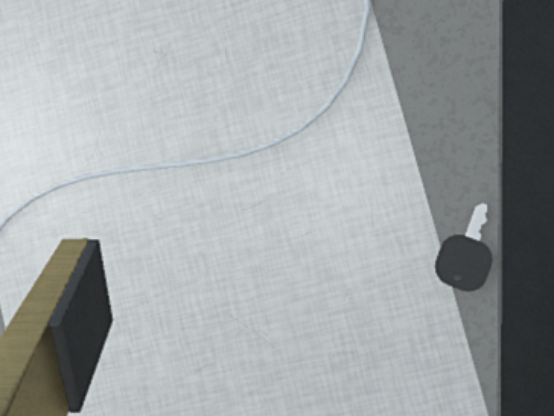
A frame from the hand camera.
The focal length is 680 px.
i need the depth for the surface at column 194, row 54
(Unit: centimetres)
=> Somewhere near 38.6 cm.
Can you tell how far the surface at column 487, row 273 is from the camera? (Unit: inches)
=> Somewhere near 13.7 in.
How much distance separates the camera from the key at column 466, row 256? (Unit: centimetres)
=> Maybe 35.1 cm.
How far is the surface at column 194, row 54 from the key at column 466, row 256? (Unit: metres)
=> It comes to 0.188 m.
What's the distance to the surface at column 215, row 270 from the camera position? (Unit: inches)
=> Its depth is about 15.1 in.
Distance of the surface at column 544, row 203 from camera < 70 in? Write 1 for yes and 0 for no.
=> 1
